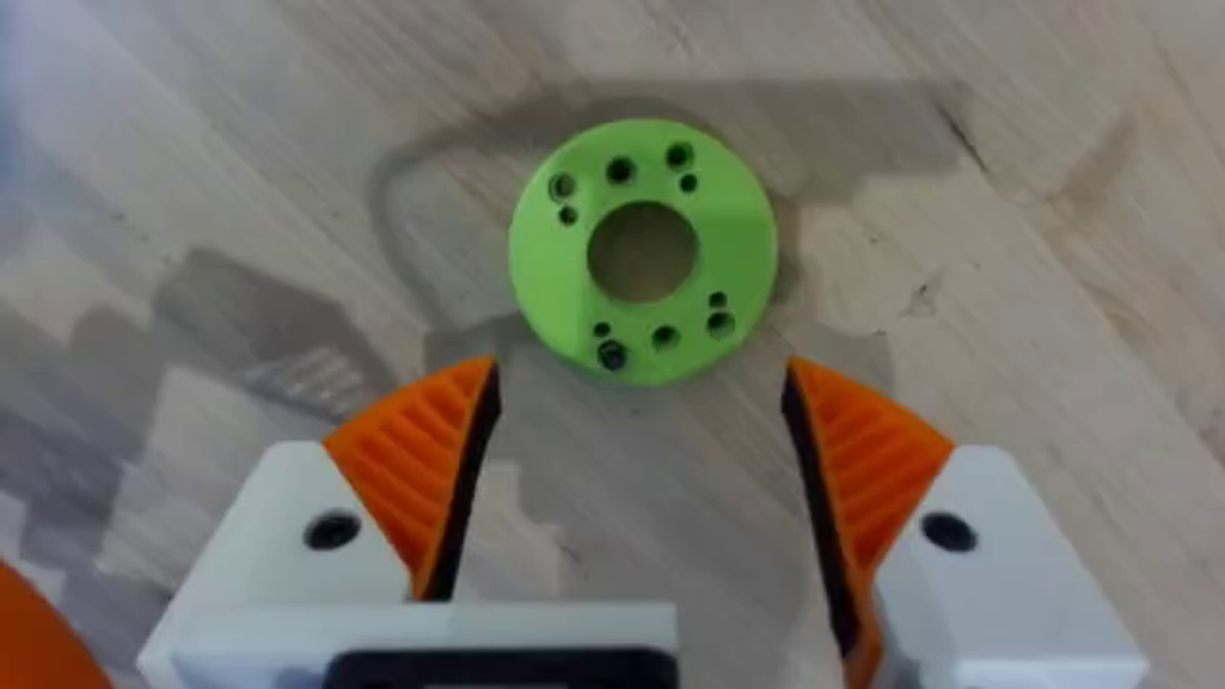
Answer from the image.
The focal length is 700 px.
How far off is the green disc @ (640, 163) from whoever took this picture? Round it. 9 in.
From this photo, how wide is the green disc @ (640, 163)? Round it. 3 in.
